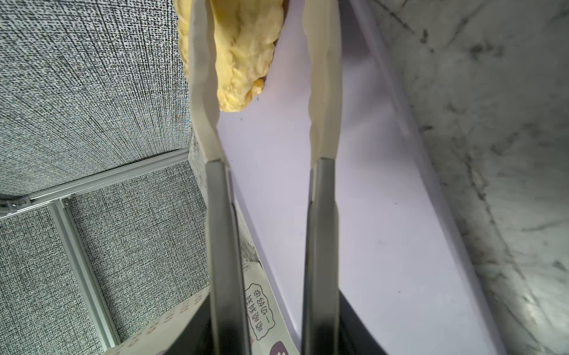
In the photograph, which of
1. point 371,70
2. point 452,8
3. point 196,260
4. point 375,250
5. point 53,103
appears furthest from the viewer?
point 196,260

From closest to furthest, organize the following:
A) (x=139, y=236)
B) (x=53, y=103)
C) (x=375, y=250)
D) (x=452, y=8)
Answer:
(x=452, y=8), (x=375, y=250), (x=53, y=103), (x=139, y=236)

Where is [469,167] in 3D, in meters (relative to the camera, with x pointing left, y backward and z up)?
(-0.072, -0.082, 0.004)

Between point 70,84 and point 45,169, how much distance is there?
0.340m

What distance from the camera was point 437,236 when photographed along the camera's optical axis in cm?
9.8

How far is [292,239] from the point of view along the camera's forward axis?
0.221 meters

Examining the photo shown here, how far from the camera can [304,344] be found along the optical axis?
0.210 ft

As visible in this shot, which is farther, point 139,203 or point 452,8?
point 139,203

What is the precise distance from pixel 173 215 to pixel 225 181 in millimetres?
794

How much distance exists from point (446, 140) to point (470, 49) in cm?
3.0

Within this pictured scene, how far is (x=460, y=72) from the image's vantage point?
7.4 centimetres

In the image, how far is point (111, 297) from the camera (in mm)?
630

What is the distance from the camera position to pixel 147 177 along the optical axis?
0.719 metres

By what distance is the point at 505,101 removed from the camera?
0.068 meters

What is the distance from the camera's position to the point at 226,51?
4.47 inches

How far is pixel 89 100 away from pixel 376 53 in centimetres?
44.2

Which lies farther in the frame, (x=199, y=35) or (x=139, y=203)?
(x=139, y=203)

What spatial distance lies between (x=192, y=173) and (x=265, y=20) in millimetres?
784

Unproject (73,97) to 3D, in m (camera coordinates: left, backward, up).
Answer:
(0.337, -0.301, 0.119)

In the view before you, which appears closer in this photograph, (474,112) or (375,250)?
(474,112)

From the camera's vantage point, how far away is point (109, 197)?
0.658 m

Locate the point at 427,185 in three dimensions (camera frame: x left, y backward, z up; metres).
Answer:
(-0.063, -0.093, -0.003)

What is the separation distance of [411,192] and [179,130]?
0.612m
